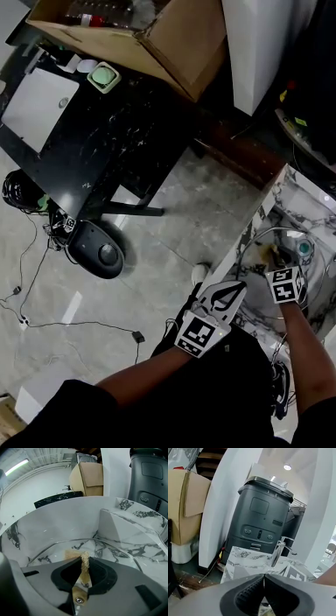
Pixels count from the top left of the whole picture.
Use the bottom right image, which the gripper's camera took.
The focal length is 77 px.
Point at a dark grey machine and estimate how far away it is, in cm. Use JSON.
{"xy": [261, 517], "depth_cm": 68.8}
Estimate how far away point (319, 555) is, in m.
0.566
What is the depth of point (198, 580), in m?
0.539
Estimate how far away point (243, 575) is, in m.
0.334
